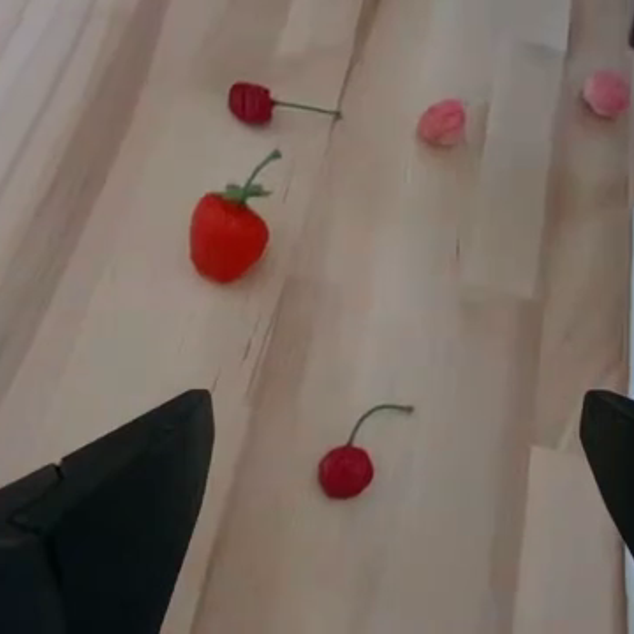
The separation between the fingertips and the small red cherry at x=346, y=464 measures 6.2in.
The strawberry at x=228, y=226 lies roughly 7.6in from the fingertips.
